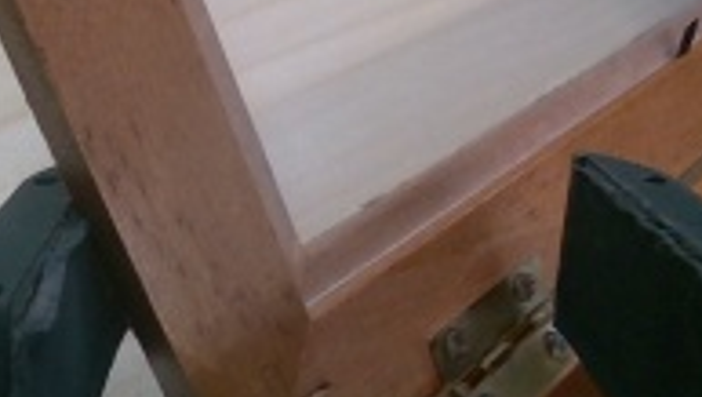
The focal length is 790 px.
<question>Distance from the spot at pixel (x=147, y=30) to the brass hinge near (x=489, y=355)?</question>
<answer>~54 mm</answer>
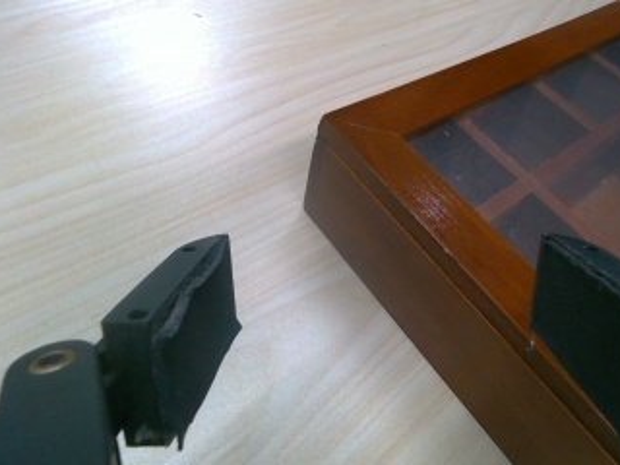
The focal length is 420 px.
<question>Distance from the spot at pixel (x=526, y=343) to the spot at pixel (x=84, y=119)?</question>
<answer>~229 mm</answer>
